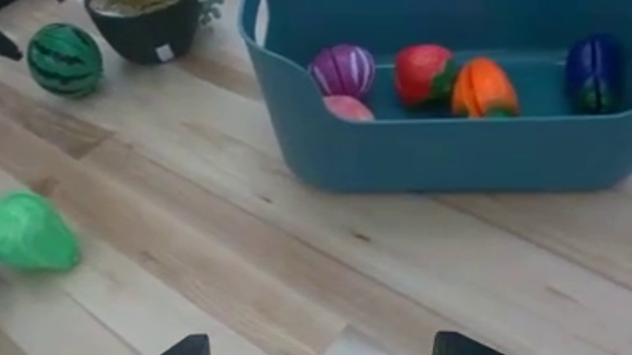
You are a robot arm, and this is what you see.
Sideways direction to move the gripper away from the blue-purple eggplant?
left
In the photo, which way is away from the blue-purple eggplant for the gripper, vertically speaking?
down
